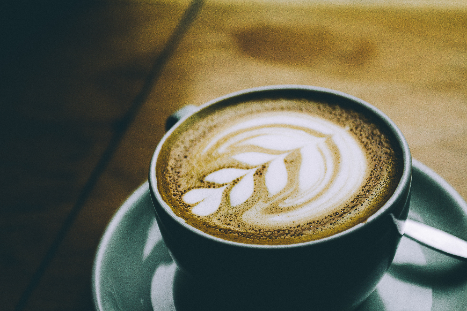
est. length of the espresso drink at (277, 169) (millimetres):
90
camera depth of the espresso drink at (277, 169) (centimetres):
19.4
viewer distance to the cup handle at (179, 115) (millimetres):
224
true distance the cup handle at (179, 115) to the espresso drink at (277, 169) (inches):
2.1
